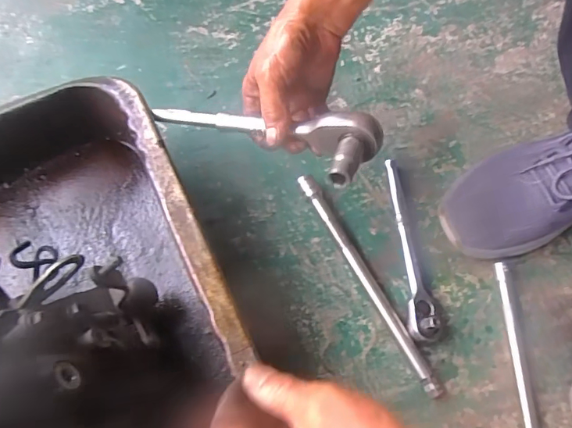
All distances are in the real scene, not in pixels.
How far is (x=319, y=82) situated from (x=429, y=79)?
8.60 inches

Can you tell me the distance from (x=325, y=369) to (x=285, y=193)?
0.188 m

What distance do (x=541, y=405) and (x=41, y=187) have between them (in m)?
0.557

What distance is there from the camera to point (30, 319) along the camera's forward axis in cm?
31.9

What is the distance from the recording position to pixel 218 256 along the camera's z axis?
48.9 centimetres

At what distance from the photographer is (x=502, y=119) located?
542 mm

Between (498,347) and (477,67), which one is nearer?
(498,347)

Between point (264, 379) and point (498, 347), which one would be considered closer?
point (264, 379)

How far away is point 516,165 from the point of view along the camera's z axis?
1.523 feet

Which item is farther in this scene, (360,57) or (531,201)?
(360,57)

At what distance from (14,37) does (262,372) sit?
59.6 centimetres

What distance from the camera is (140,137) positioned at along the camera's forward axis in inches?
16.99

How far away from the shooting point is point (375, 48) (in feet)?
1.939

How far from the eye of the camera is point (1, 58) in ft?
1.999

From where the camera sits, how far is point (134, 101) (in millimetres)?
449

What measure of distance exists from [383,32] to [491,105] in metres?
0.166

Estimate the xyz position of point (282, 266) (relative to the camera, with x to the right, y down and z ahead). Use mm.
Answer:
(-4, 55, 485)

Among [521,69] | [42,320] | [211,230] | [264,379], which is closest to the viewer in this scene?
[264,379]

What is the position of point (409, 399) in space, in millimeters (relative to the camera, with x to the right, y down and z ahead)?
(114, 171, 427)

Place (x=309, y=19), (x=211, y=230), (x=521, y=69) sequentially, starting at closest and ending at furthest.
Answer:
(x=309, y=19)
(x=211, y=230)
(x=521, y=69)

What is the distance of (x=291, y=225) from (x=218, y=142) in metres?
0.124

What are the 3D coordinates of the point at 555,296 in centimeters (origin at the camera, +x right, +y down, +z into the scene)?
(26.8, 8.2, 46.1)

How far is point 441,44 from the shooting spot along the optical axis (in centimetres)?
58.7
